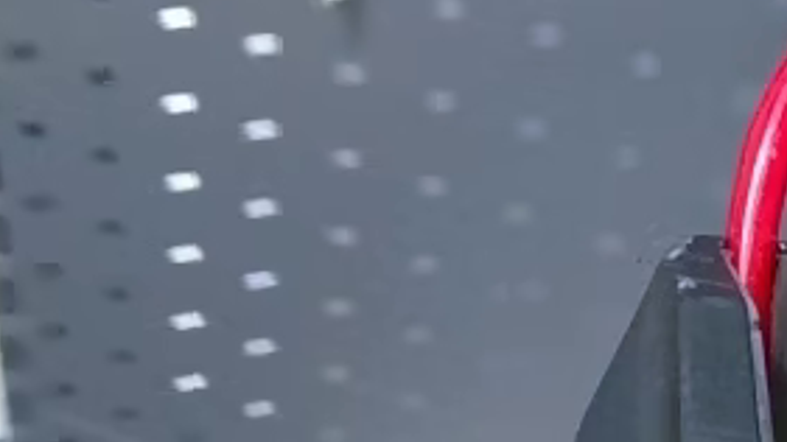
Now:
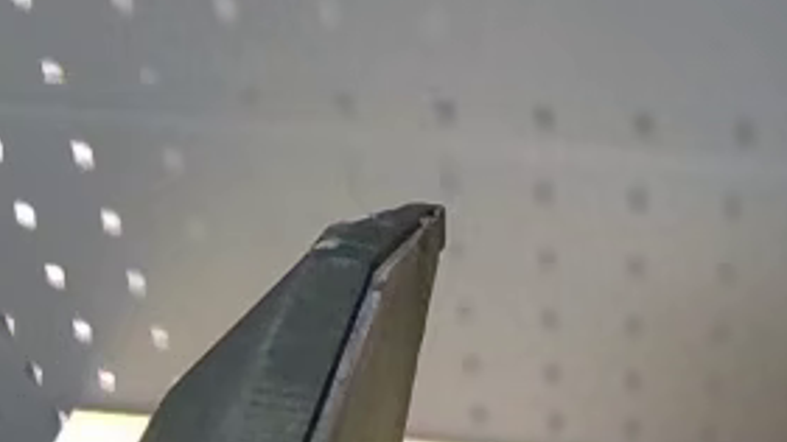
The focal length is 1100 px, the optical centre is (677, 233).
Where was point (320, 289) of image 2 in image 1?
on the gripper
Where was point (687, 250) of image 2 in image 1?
out of view
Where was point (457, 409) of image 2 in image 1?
out of view
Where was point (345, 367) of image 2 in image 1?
on the gripper
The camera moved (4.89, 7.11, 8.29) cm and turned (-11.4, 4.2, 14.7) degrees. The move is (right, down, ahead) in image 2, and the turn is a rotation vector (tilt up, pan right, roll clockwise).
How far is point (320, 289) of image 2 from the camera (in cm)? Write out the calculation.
In image 1: it moves with the camera, so can't triangulate
Depth ≈ 9.2 cm
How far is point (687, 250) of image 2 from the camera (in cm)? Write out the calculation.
In image 1: out of view, so can't triangulate
Depth ≈ 29.3 cm
